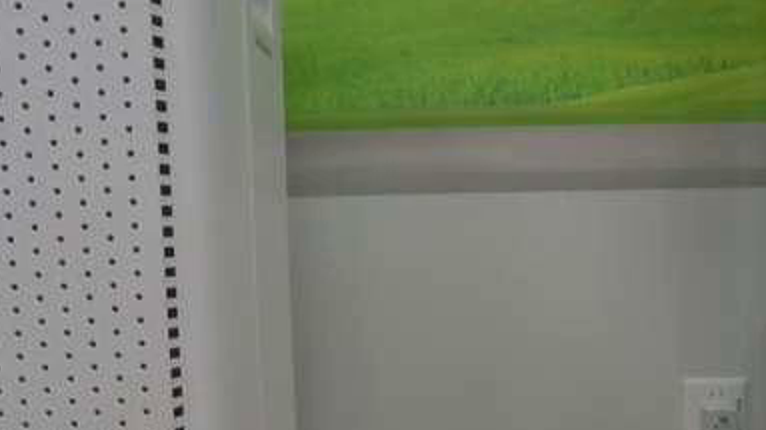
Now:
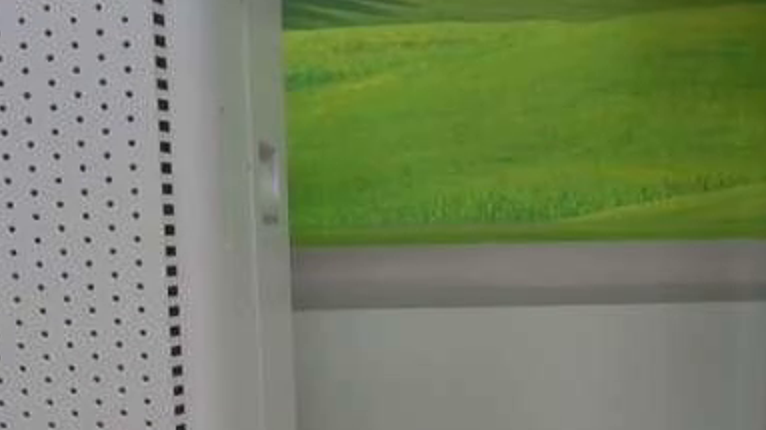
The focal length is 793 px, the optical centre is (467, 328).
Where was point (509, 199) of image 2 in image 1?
[508, 81]
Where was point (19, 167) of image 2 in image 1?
out of view
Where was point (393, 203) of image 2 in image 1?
[390, 85]
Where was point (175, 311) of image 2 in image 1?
[164, 86]
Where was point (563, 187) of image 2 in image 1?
[563, 68]
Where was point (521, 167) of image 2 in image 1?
[520, 48]
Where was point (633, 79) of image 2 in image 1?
out of view
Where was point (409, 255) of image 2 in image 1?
[406, 139]
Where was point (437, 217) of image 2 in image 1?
[435, 99]
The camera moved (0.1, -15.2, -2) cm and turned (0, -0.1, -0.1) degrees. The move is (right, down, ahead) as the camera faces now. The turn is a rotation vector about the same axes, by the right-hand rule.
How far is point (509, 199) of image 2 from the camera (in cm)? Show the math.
Same point in image 1: (508, 81)
Lens distortion: small
Without the rotation = (508, 81) rotated by (0, 0.1, 0.1) degrees = (510, 81)
Disparity in y = 81 − 199 = -118 px
Pixels from centre = 81 − 328 = -247 px
Depth = (focal length × move down − pixels from centre × move ahead) ÷ disparity = (793 × (-15.2) − (-247) × (-2)) ÷ (-118) = (-12053.6 − 494) ÷ (-118) = -12547.6 ÷ (-118) = 106.3 cm
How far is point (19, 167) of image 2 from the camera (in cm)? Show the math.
Same point in image 1: out of view, so can't triangulate
Depth ≈ 53.3 cm
